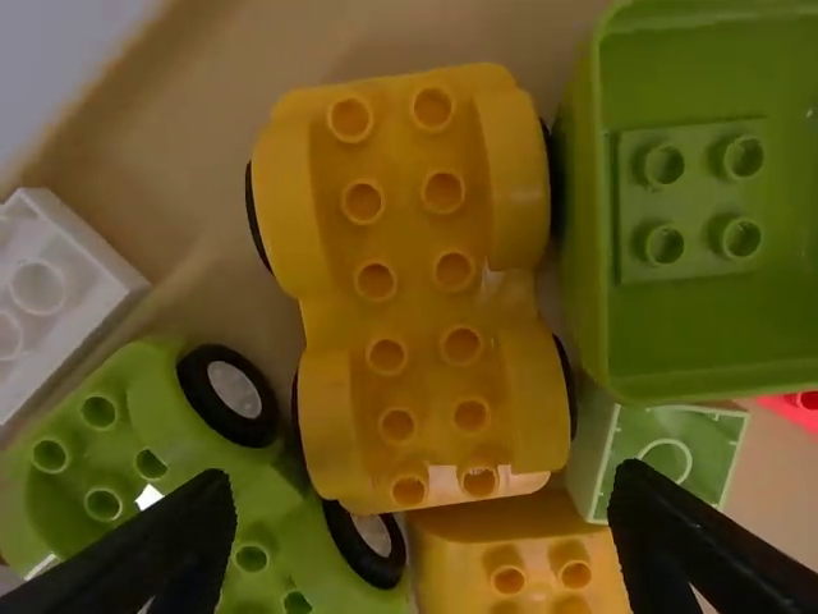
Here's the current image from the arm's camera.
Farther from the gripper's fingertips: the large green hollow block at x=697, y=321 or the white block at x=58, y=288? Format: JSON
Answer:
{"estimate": "white block"}
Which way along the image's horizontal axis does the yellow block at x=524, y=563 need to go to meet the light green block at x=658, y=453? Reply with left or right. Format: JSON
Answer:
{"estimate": "right"}
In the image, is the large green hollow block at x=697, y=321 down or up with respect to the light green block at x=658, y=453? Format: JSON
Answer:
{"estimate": "up"}
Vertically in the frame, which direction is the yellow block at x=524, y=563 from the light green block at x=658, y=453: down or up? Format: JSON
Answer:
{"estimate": "down"}
